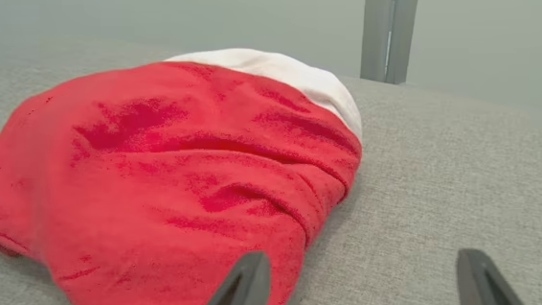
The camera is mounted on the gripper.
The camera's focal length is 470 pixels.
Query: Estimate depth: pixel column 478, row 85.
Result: 670 millimeters.
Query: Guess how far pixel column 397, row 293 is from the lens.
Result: 196 millimeters.
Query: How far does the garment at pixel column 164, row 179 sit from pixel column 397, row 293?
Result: 112 millimeters.
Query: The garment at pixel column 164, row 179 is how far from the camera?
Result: 212 millimeters.
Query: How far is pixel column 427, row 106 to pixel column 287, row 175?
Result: 202 millimeters.
